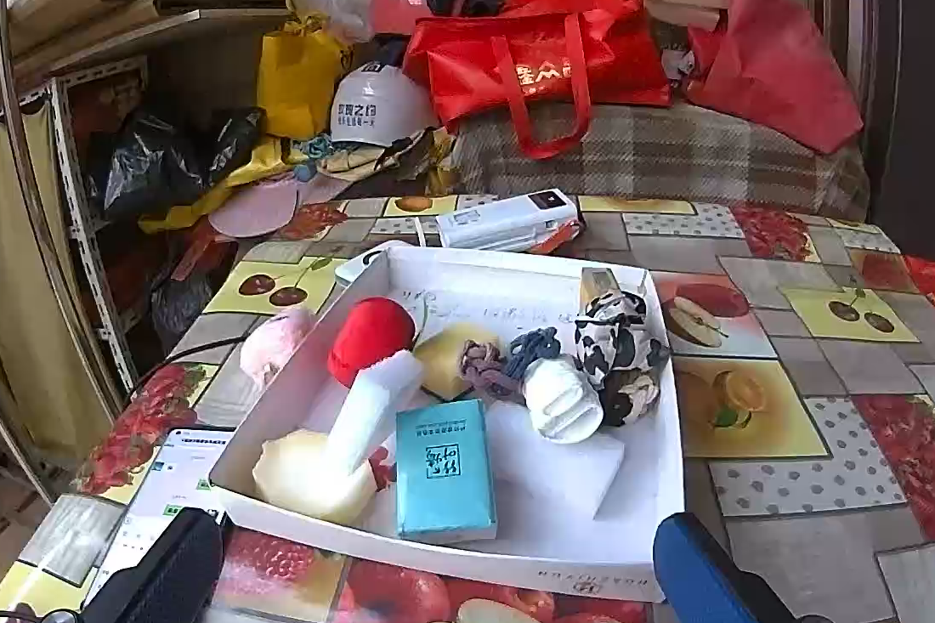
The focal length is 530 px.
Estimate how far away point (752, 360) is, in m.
0.384
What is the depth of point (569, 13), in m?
0.641
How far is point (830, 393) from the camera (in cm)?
34.1
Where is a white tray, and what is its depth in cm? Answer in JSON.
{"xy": [648, 500], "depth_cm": 28.0}
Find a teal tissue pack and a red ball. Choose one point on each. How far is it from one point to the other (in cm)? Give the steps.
Teal tissue pack: at (444, 470), depth ≈ 26.6 cm
Red ball: at (369, 338), depth ≈ 34.0 cm
Gap in the image plane ≈ 8.7 cm
Depth gap = 34.0 − 26.6 = 7.4 cm
Total distance = √(gap in the image plane² + depth gap²) = √(8.7² + 7.4²) = 11.4 cm
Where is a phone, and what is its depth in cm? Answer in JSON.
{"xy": [163, 500], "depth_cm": 29.4}
